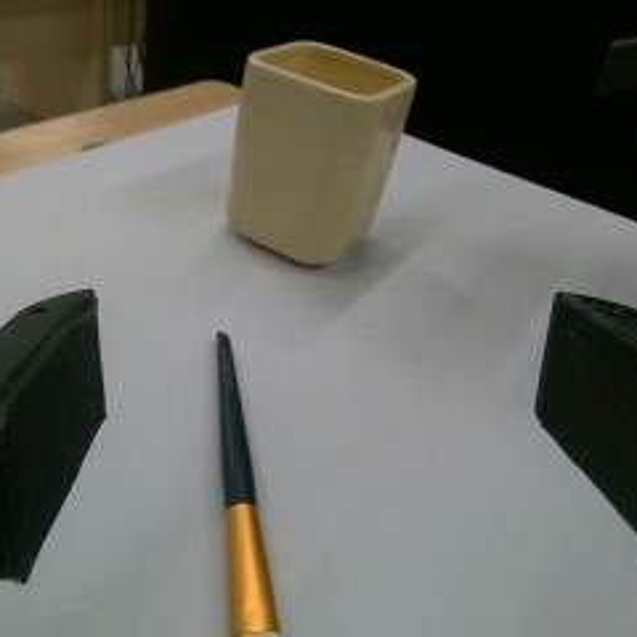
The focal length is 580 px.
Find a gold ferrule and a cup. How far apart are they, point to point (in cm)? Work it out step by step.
Gold ferrule: at (248, 574), depth ≈ 19.4 cm
Cup: at (322, 96), depth ≈ 29.7 cm
Offset across the image ≈ 20.4 cm
Depth offset = 29.7 − 19.4 = 10.3 cm
Total distance = √(offset across the image² + depth offset²) = √(20.4² + 10.3²) = 22.9 cm
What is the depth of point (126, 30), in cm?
173.5
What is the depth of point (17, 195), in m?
0.38
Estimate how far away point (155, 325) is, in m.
0.30
